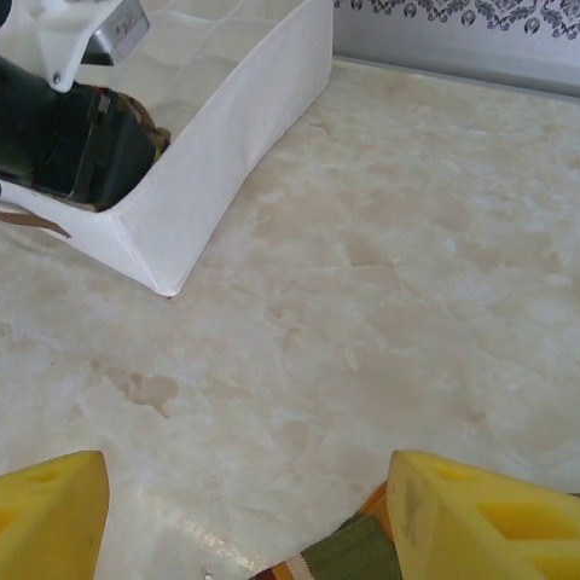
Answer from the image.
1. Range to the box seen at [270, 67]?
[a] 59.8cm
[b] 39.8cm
b
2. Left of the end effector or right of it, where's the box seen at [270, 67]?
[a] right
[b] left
a
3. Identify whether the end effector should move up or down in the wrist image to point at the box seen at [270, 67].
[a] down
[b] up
b
